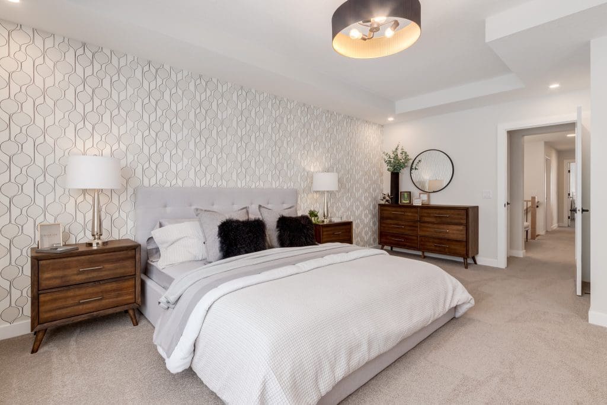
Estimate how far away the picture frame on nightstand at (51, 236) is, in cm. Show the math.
Endpoints: (50, 223), (50, 248)
True size ≈ 19.3 cm
Size in pixels = 248 - 223 = 25 px
Focal length ≈ 310 px
Depth = focal length × true size / size in pixels = 310 × 19.3 / 25 = 239.3 cm
